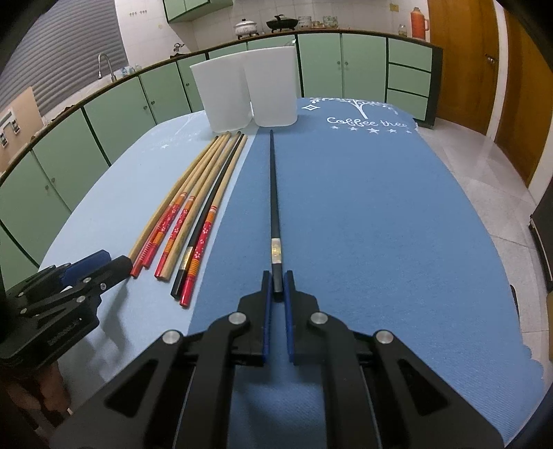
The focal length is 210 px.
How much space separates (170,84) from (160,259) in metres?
1.853

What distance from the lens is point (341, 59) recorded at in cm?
124.3

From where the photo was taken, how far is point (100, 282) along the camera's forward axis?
0.108 metres

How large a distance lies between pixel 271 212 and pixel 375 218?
0.272 feet

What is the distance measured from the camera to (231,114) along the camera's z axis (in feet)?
0.936

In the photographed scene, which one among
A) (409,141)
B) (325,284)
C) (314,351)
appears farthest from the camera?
(409,141)

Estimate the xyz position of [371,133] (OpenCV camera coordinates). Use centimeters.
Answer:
(12.9, -12.7, 25.1)

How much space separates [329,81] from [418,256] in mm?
1834

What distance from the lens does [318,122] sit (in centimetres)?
28.6

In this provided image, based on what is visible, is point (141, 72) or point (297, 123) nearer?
point (297, 123)

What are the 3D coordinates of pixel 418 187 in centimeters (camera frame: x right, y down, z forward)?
(13.7, -3.8, 17.2)

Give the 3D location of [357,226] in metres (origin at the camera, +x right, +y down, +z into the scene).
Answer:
(0.060, 0.001, 0.151)

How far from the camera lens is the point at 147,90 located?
3.683ft

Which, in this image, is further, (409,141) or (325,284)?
(409,141)

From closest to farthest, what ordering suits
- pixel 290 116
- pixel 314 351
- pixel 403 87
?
pixel 314 351 → pixel 290 116 → pixel 403 87

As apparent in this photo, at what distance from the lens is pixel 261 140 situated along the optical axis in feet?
0.867

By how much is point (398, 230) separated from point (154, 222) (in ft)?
0.700

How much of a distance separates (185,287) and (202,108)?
213.9cm

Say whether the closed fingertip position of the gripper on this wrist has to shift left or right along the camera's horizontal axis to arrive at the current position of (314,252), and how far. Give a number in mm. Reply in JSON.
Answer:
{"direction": "right", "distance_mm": 24}

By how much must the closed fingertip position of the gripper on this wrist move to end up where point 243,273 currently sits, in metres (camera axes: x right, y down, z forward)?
(-0.024, -0.005, 0.008)

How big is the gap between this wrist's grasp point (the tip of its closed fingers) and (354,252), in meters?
0.055

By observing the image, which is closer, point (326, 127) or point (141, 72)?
point (326, 127)

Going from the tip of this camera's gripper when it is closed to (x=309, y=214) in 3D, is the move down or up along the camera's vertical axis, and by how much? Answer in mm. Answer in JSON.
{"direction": "up", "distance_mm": 46}

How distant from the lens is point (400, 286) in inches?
4.53

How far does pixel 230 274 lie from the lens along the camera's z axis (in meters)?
0.137

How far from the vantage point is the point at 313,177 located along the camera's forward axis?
19.6 centimetres

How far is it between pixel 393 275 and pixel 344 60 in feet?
5.956
